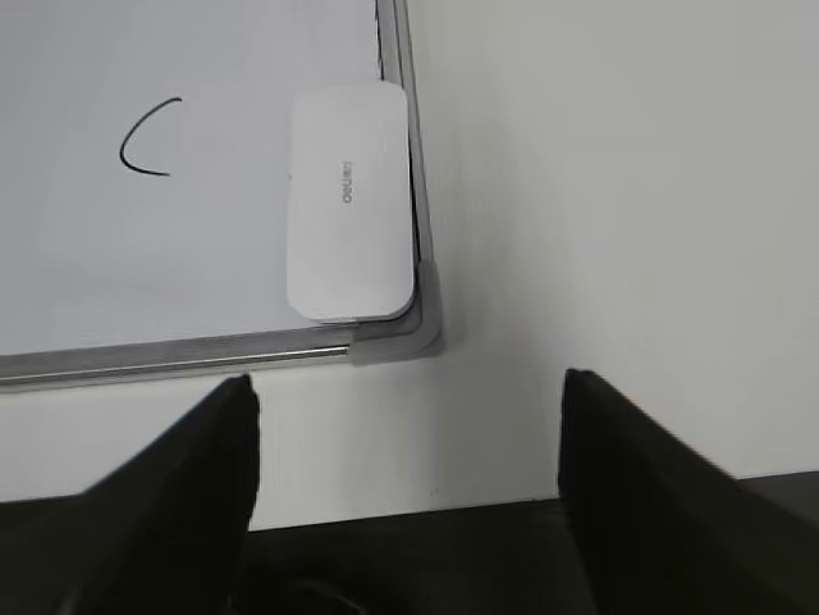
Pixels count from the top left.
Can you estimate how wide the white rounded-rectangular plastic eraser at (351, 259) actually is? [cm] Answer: About 6.1 cm
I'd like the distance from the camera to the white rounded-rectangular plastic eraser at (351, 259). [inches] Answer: About 12.0 in
